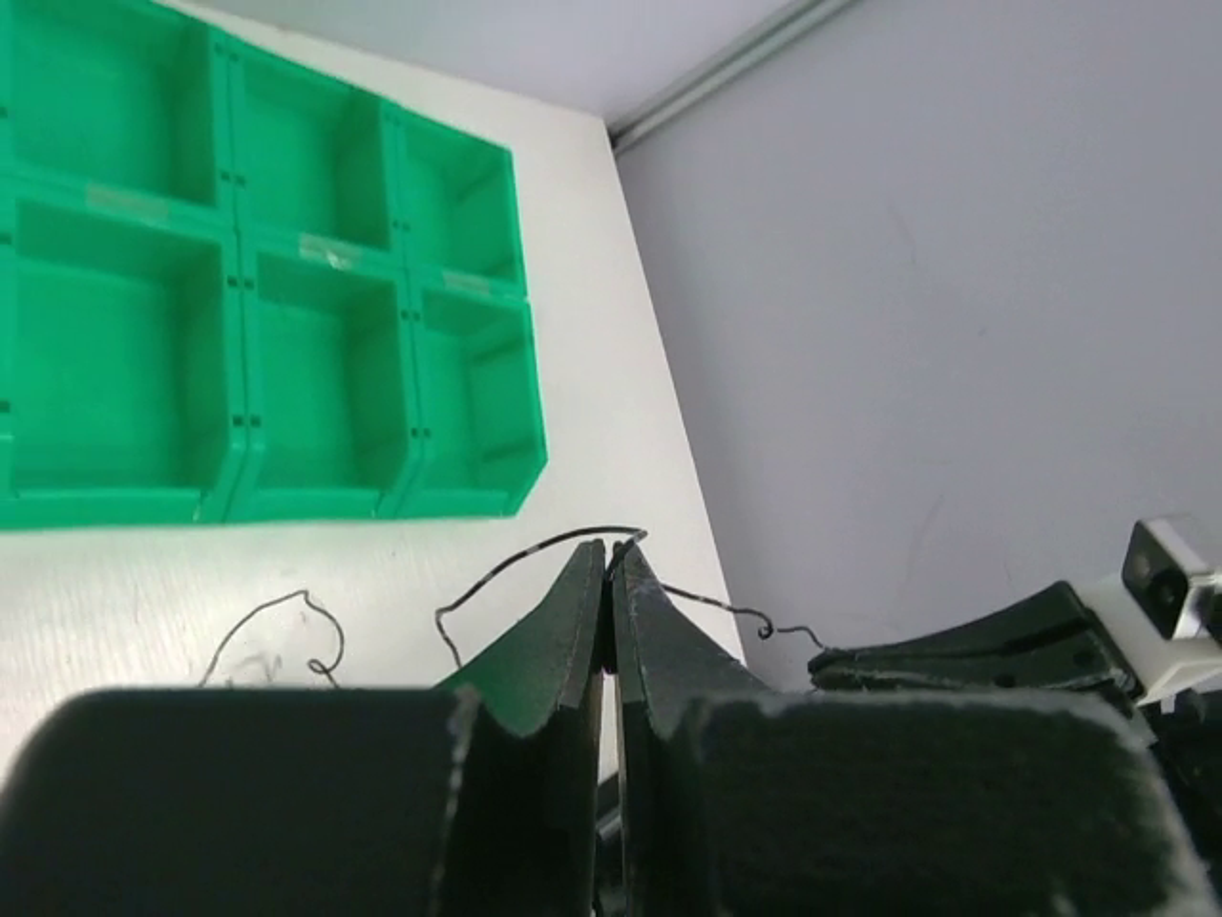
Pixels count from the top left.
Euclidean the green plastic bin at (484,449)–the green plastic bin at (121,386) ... 28 cm
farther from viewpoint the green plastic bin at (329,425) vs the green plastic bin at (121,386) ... the green plastic bin at (329,425)
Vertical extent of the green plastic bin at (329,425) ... 8 cm
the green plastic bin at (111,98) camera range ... 49 cm
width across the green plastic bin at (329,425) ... 11 cm
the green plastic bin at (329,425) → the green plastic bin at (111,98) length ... 25 cm
